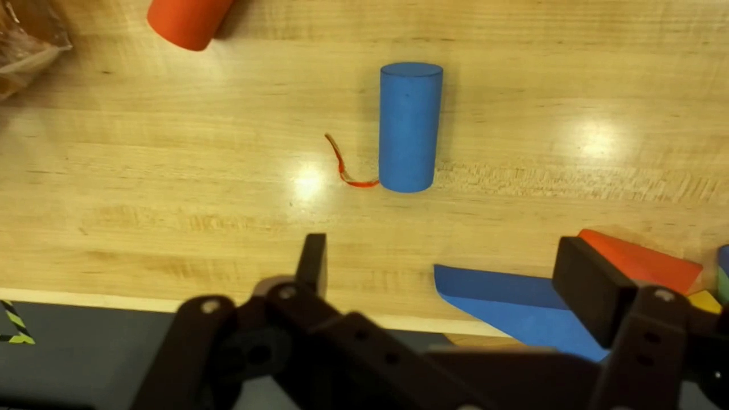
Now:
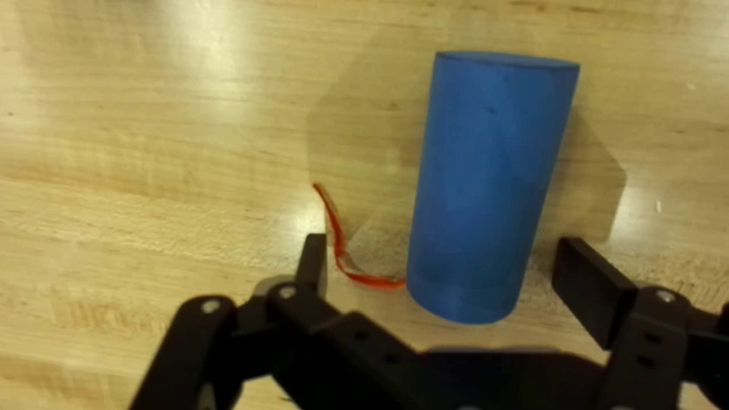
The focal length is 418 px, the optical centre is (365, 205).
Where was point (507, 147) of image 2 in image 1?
[411, 110]
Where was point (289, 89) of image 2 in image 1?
[308, 86]
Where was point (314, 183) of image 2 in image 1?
[325, 134]
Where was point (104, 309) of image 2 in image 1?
[210, 218]
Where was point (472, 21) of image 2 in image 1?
[396, 47]
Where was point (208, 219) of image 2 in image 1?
[269, 159]
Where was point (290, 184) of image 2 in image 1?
[312, 135]
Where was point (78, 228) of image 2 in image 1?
[195, 171]
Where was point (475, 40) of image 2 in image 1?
[399, 57]
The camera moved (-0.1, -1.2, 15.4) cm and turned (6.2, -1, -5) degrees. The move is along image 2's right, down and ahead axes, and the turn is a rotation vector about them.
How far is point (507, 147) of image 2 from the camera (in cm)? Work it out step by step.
In image 1: (411, 110)
Lens distortion: small
With the camera's turn undone = (411, 110) rotated by (-6.2, 1, 5) degrees = (424, 161)
Parallax in x = 424 - 507 = -83 px
Pixels from centre = 424 - 365 = 59 px
Depth = (focal length * move right - pixels from centre * move ahead) / parallax = (418 * (-0.1) - 59 * 15.4) / (-83) = (-41.8 - 908.6) / (-83) = -950.4 / (-83) = 11.5 cm
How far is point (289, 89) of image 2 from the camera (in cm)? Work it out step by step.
In image 1: (308, 86)
Lens distortion: small
With the camera's turn undone = (308, 86) rotated by (-6.2, 1, 5) degrees = (325, 130)
Parallax in y = 130 - 89 = 41 px
Pixels from centre = 130 - 205 = -75 px
Depth = (focal length * move down - pixels from centre * move ahead) / parallax = (418 * (-1.2) - (-75) * 15.4) / 41 = (-501.6 - (-1155)) / 41 = 653.4 / 41 = 15.9 cm
